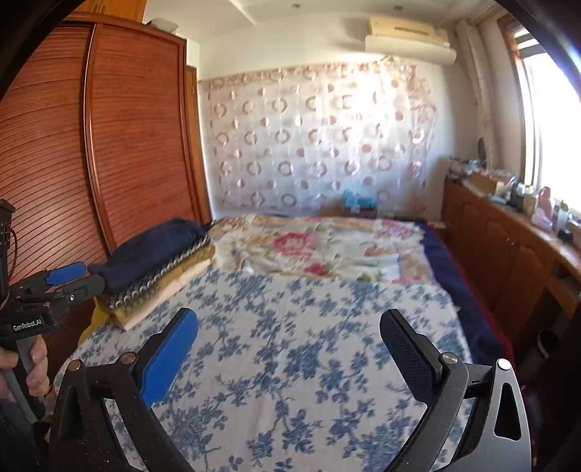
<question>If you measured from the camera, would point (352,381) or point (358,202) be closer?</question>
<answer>point (352,381)</answer>
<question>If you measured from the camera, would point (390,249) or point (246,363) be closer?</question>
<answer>point (246,363)</answer>
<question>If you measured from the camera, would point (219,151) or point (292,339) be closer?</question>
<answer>point (292,339)</answer>
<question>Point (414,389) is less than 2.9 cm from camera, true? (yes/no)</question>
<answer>no</answer>
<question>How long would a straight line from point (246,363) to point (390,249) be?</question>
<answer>94.4 cm</answer>
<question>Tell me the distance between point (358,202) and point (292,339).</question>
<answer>174.4 cm</answer>
